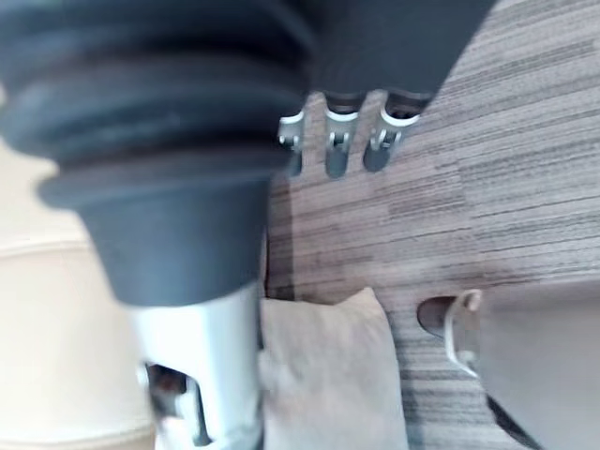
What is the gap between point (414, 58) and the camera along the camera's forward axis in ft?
0.243

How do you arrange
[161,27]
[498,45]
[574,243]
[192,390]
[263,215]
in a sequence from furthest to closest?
[498,45] > [574,243] > [192,390] > [263,215] > [161,27]

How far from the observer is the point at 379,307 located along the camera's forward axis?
48.6cm

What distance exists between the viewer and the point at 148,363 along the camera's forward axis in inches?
3.99

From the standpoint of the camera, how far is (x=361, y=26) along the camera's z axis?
0.062 metres

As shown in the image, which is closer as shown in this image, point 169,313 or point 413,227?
point 169,313

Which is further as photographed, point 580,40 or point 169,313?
point 580,40

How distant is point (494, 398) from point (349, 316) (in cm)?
24.9

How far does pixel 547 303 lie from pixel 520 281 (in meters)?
0.347

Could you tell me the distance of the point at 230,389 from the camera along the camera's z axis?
111mm

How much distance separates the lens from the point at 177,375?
102 millimetres

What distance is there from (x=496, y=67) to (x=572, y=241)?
336mm

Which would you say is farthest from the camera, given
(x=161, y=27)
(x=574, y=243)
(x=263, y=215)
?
(x=574, y=243)

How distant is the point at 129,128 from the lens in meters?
0.059

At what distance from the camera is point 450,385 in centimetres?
44.1

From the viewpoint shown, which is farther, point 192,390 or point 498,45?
point 498,45

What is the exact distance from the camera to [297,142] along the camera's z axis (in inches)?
5.25

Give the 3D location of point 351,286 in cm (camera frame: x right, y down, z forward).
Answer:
(11.8, 10.2, 56.9)

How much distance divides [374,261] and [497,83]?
38.5cm

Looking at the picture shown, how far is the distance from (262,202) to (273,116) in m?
0.021

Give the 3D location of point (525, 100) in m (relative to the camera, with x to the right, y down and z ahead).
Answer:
(0.391, -0.226, 0.470)

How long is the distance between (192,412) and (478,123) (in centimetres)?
60.6

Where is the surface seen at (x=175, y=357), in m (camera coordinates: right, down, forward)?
(-0.040, 0.042, 0.098)
